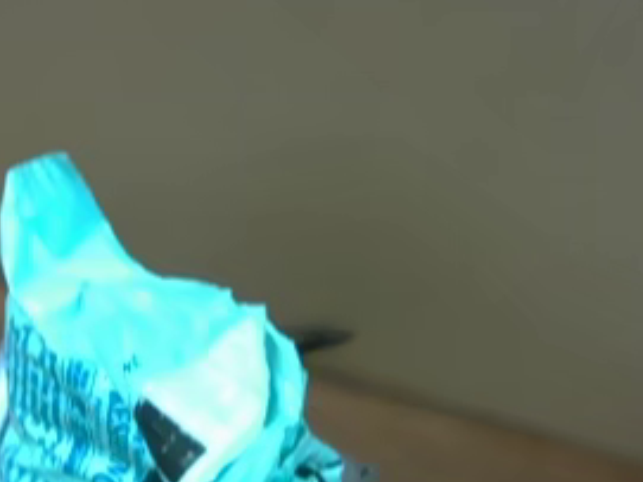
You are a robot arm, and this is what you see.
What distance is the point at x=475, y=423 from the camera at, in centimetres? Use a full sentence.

Seen from the camera, the point at x=475, y=423 lies at a depth of 52.6 centimetres.

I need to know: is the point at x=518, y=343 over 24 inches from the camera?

no

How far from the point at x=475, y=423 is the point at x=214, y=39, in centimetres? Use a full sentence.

The 3D distance between the point at x=214, y=39 and the point at x=475, y=423 comes to 34.0 centimetres.

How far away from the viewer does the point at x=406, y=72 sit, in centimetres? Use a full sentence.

The point at x=406, y=72 lies at roughly 29.9 centimetres from the camera.

